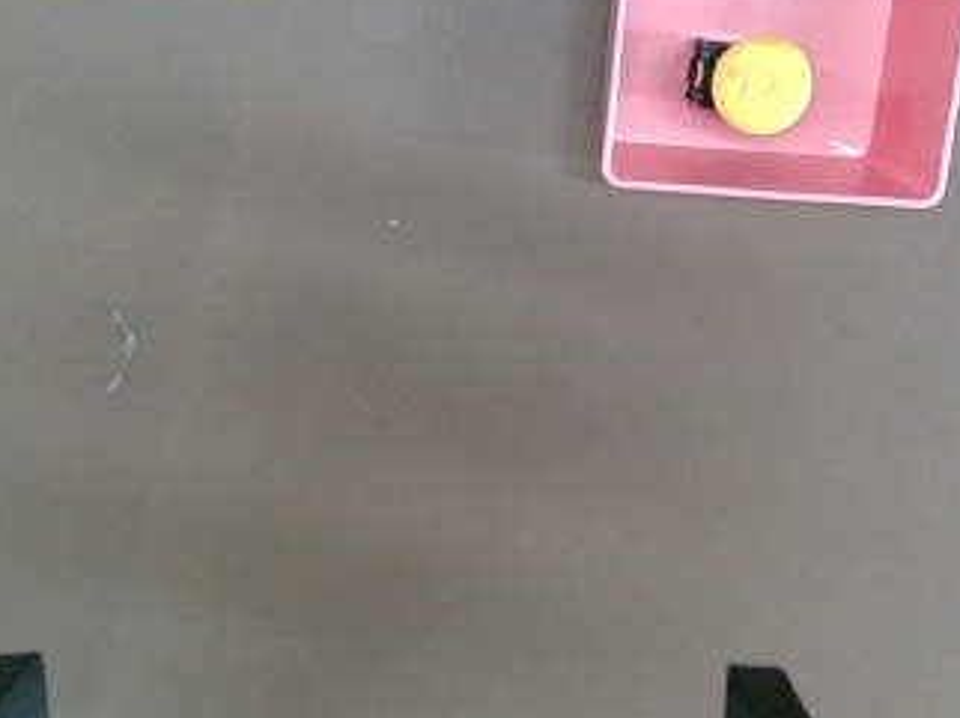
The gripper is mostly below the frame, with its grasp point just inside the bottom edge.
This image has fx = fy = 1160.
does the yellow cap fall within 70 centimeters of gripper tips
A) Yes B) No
A)

